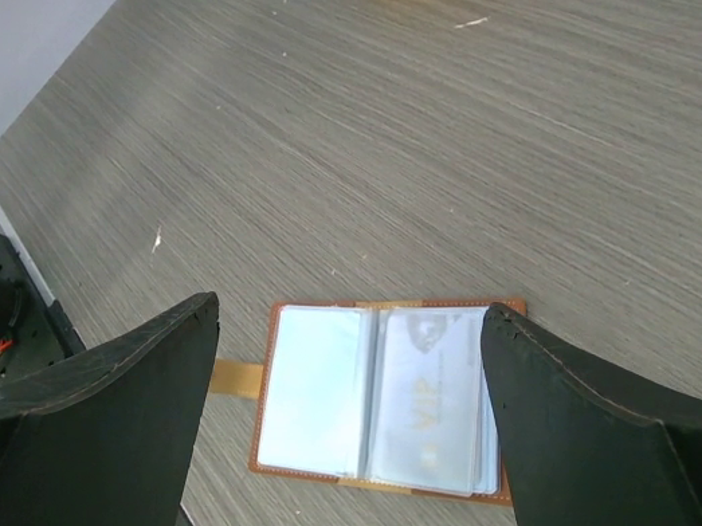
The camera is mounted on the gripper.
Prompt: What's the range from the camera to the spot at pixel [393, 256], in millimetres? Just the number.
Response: 328

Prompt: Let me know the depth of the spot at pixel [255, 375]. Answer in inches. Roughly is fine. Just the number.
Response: 13

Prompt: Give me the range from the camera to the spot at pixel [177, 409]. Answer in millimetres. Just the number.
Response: 119

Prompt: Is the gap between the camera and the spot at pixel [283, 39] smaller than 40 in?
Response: yes

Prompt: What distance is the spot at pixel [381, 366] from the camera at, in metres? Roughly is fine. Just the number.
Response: 0.30

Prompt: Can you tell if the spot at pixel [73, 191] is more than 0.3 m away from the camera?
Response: yes

